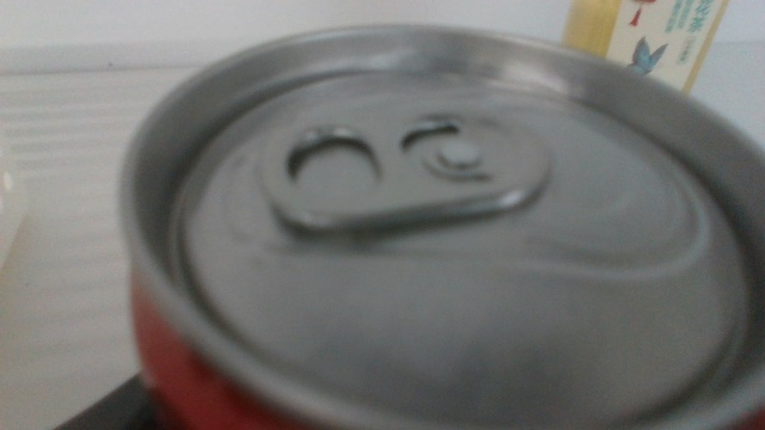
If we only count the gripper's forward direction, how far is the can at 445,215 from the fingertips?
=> I'd say 11.9 centimetres.
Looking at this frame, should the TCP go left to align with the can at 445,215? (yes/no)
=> No
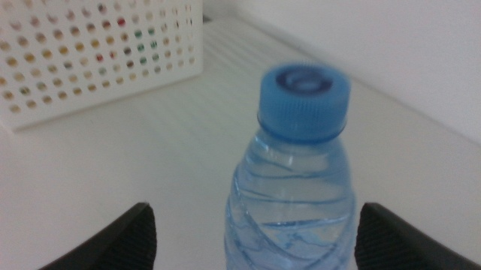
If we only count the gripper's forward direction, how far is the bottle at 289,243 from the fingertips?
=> I'd say 11.0 centimetres.
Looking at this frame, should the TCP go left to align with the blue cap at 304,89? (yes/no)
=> No
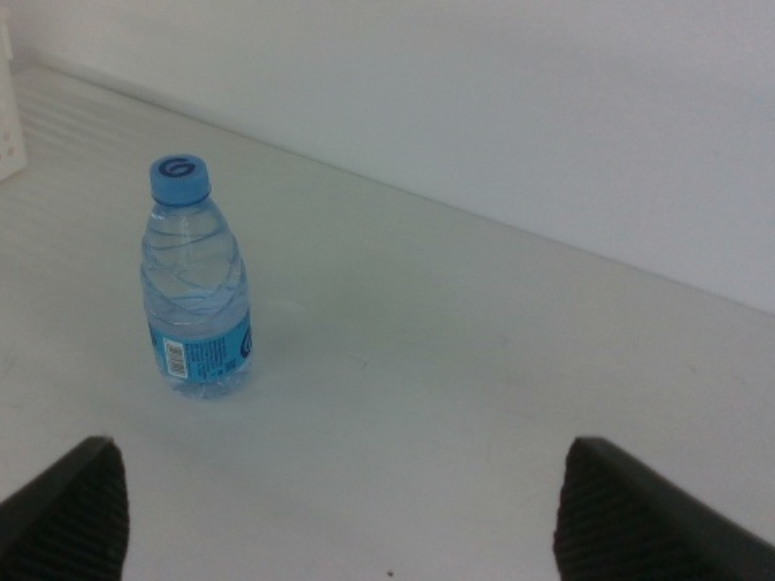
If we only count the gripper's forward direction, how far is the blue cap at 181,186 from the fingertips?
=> I'd say 28.4 centimetres.
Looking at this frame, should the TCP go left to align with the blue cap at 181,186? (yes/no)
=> Yes
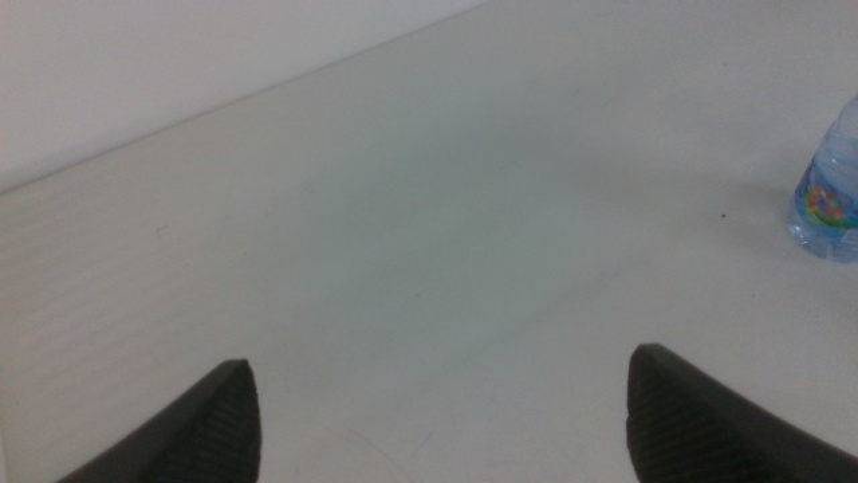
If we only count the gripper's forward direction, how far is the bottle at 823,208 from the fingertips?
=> I'd say 25.9 centimetres.
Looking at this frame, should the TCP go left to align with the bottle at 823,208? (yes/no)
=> No
